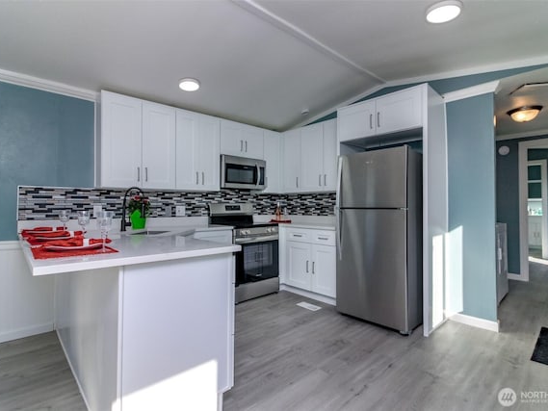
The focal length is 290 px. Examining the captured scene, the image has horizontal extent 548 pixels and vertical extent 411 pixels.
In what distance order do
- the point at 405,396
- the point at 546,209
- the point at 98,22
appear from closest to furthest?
the point at 405,396
the point at 98,22
the point at 546,209

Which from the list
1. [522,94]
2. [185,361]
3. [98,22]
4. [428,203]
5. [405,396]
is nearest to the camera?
[185,361]

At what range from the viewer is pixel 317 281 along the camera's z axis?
11.4 feet

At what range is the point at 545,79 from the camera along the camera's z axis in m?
2.71

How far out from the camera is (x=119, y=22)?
2.09 metres

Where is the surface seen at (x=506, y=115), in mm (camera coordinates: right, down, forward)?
(3023, -1179, 3682)

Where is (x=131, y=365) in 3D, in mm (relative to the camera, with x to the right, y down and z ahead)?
(-639, 717, 1294)

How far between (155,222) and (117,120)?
115 centimetres

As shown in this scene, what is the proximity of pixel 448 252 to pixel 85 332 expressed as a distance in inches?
123

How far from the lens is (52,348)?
239 centimetres

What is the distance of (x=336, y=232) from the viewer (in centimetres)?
306

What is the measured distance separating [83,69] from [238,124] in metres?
1.75

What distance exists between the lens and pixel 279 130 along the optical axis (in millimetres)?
4534

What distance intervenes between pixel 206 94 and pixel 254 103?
614 mm

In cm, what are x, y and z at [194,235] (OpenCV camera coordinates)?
(-85, 32, 308)

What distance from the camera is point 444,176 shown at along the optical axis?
115 inches

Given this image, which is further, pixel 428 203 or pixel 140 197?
pixel 140 197

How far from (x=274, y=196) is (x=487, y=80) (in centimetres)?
297

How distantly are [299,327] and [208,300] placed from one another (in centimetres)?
145

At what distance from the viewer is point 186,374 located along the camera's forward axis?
1468mm

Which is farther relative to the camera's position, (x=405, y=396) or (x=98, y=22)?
(x=98, y=22)

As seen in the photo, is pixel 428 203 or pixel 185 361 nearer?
pixel 185 361

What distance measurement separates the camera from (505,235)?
3.67 m
